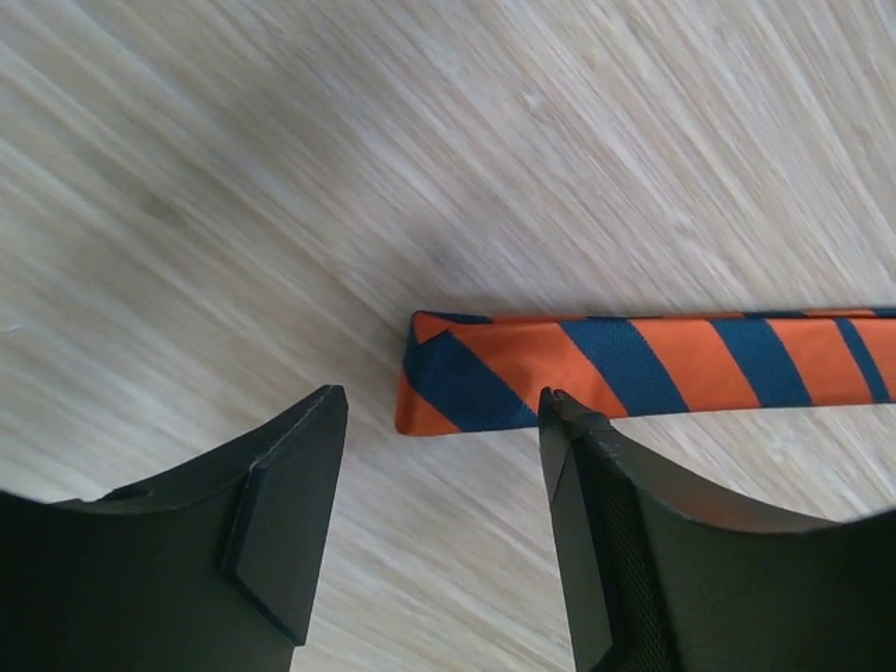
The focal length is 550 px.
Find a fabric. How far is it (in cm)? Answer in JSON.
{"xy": [473, 371], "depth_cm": 15.3}
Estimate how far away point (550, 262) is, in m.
0.172
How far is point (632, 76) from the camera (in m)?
0.166
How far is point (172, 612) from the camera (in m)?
0.062
